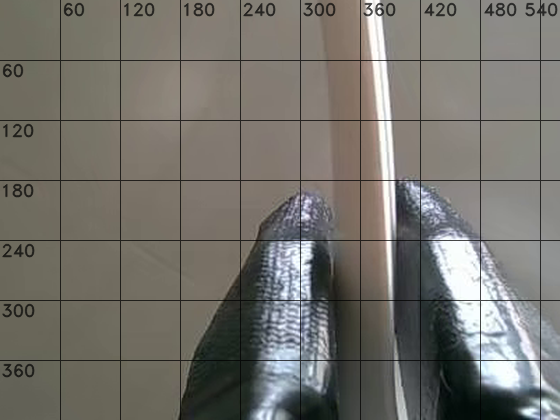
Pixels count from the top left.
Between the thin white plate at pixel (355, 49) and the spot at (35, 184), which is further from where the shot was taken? the spot at (35, 184)
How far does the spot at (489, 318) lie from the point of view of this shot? 6.1 cm
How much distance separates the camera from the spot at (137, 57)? 25.5 cm
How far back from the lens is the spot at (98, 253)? 30.9 cm
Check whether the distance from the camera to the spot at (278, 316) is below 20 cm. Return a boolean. true
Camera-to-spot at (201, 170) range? 27.1 cm
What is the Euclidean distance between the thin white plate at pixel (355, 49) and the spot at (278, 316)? 3.9 cm
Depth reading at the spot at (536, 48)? 21.2 cm
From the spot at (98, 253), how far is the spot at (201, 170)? 8.2 cm
